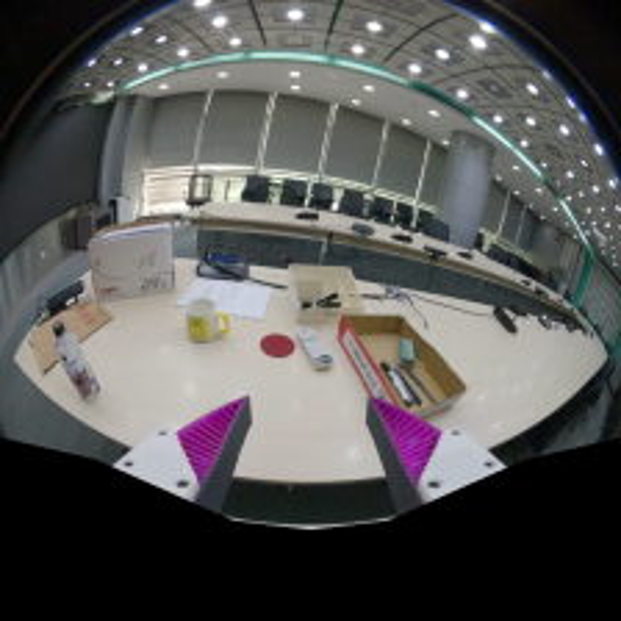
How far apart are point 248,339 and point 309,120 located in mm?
5421

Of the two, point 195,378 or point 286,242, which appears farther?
point 286,242

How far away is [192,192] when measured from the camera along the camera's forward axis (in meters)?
4.095

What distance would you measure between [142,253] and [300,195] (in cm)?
464.8

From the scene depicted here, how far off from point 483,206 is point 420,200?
93.07 inches

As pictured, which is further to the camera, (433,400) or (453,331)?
(453,331)

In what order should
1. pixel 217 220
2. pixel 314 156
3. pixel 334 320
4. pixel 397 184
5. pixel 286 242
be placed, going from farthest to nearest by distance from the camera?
1. pixel 397 184
2. pixel 314 156
3. pixel 286 242
4. pixel 217 220
5. pixel 334 320

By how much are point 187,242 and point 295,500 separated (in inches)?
97.92

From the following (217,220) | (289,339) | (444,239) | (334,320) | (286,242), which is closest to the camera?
(289,339)

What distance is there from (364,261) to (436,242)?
121.0 centimetres

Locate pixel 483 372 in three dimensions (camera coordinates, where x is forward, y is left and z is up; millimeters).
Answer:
(657, -593, -220)

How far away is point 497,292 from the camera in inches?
107.75

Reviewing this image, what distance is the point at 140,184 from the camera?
3622 millimetres

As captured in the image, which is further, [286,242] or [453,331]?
[286,242]

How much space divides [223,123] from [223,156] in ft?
2.669

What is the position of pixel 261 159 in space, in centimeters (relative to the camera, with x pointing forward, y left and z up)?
(436.2, 106.5, 318.4)

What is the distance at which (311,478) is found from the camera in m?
0.340

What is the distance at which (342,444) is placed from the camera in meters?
0.409

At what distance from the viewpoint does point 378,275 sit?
230.2 cm

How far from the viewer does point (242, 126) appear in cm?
381.2

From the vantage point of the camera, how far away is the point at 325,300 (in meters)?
0.697

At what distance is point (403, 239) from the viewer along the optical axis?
7.035 feet

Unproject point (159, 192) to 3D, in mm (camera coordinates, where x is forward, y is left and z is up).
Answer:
(4060, 3356, 2561)
